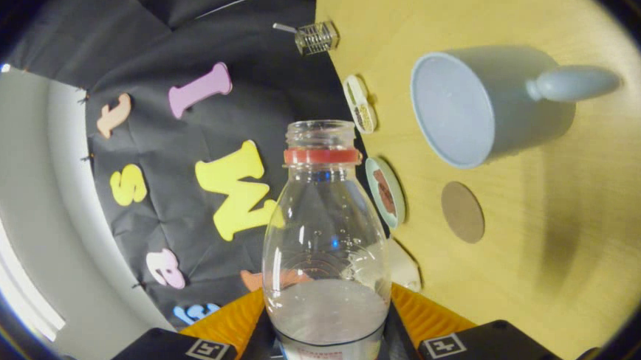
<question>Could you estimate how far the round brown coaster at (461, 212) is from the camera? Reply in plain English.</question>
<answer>Depth: 13.0 in.</answer>
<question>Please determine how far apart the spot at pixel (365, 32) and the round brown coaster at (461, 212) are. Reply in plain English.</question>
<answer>Best guess: 16.8 in.</answer>
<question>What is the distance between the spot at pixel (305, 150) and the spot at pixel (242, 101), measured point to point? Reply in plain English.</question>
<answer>Approximately 31.1 in.</answer>
